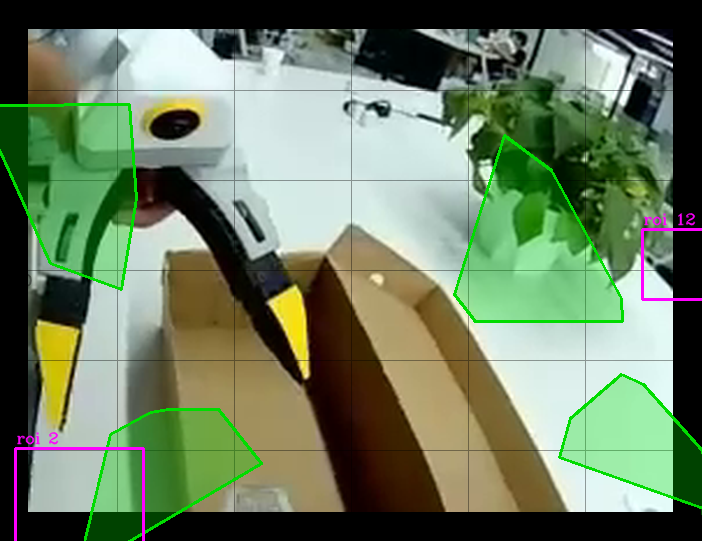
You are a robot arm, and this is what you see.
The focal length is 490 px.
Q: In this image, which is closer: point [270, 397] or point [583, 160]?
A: Point [270, 397]
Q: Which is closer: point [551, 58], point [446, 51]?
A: Point [446, 51]
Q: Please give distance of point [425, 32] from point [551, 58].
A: 3914 mm
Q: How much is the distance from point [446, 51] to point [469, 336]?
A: 2827 mm
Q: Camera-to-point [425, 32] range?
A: 2890 mm
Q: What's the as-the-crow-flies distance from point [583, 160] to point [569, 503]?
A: 427 mm
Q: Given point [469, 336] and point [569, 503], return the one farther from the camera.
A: Point [469, 336]
